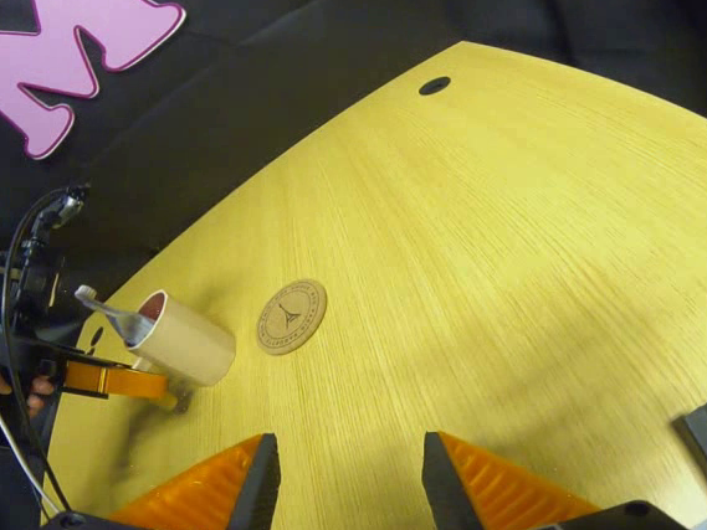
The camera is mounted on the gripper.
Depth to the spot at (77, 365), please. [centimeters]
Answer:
27.9 centimeters.
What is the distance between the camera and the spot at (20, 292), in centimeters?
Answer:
24.8 centimeters.
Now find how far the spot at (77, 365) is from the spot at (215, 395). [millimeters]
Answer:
152 millimeters.
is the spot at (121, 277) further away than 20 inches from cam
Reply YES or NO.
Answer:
YES.
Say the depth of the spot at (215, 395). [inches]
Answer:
15.0 inches.
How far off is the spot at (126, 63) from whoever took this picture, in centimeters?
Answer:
47.3 centimeters.
